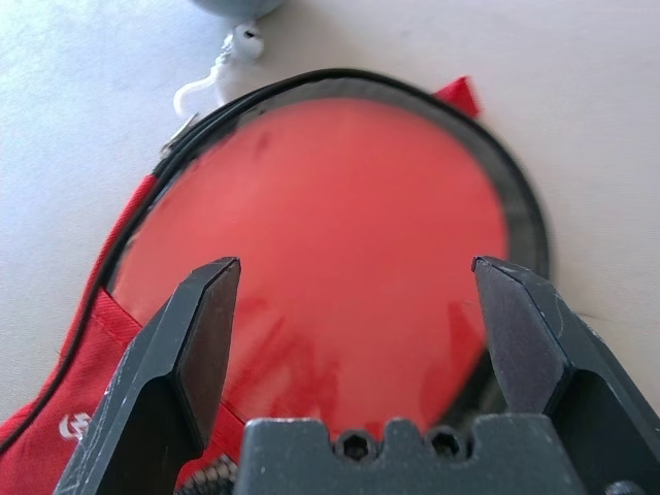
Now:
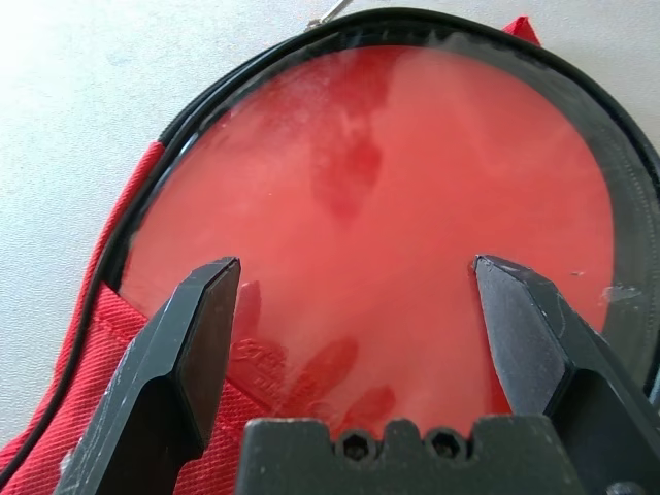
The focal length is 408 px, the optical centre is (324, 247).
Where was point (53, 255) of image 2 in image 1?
[59, 256]
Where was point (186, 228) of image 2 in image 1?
[167, 244]
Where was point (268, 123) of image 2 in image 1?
[241, 158]
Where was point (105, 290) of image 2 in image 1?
[102, 294]
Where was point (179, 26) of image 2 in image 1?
[177, 58]
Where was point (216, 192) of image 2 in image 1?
[193, 215]
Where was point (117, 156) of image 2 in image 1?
[116, 173]
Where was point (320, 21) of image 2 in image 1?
[297, 64]
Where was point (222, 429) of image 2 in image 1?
hidden
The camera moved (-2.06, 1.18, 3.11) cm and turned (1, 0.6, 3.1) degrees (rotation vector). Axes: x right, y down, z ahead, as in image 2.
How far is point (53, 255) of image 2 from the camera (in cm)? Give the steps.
In image 1: (59, 256)
Lens distortion: small
With the camera's turn undone = (59, 256) rotated by (-1, -0.6, -3.1) degrees = (54, 278)
Disparity in y = 278 - 255 = 23 px
Pixels from centre = 278 - 247 = 31 px
Depth = (focal length · move down - pixels from centre · move ahead) / disparity = (408 · 1.18 - 31 · 3.11) / 23 = (481.44 - 96.41) / 23 = 385.03 / 23 = 16.7 cm
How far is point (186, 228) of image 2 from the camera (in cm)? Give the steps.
In image 1: (167, 244)
Lens distortion: small
With the camera's turn undone = (167, 244) rotated by (-1, -0.6, -3.1) degrees = (162, 260)
Disparity in y = 260 - 228 = 32 px
Pixels from centre = 260 - 247 = 13 px
Depth = (focal length · move down - pixels from centre · move ahead) / disparity = (408 · 1.18 - 13 · 3.11) / 32 = (481.44 - 40.43) / 32 = 441.01 / 32 = 13.8 cm
